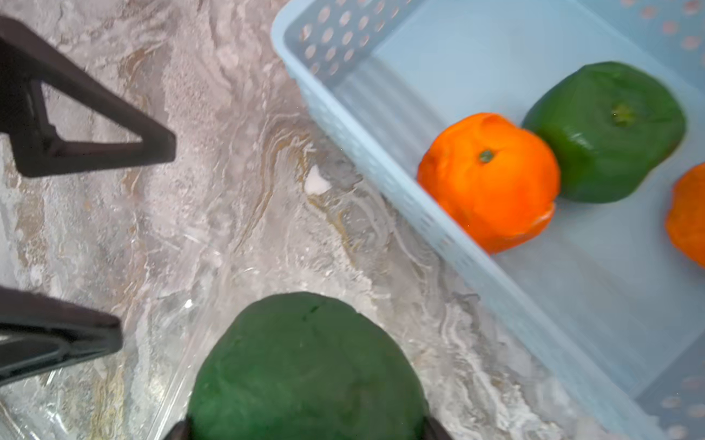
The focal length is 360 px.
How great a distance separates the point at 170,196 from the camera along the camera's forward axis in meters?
0.271

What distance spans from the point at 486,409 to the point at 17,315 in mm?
244

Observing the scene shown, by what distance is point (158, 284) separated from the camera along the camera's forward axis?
255 mm

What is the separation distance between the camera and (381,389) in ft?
0.280

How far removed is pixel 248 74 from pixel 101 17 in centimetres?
15.9

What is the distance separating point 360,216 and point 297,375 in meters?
0.189

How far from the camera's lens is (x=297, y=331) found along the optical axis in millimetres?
87

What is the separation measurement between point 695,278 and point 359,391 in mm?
264

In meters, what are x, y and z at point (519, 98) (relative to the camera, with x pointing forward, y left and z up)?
(0.281, -0.114, 0.079)

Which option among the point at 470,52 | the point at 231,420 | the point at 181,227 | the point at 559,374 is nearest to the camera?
the point at 231,420

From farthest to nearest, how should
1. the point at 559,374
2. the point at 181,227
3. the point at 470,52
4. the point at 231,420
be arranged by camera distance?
the point at 470,52, the point at 181,227, the point at 559,374, the point at 231,420

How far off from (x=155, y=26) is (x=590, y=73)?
0.327 metres

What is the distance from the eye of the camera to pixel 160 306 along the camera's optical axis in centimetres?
25.2

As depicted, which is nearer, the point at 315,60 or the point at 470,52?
the point at 315,60

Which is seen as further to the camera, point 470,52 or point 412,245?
point 470,52

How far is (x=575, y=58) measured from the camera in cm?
28.6

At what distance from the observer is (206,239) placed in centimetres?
26.3

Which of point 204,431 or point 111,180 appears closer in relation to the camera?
point 204,431

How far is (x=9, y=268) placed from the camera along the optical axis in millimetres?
258

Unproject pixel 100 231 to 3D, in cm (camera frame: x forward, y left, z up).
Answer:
(26.5, 20.2, -0.8)

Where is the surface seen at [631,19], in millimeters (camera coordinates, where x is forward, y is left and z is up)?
(278, -182, 124)

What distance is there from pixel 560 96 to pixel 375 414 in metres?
0.212

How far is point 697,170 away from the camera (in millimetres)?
244
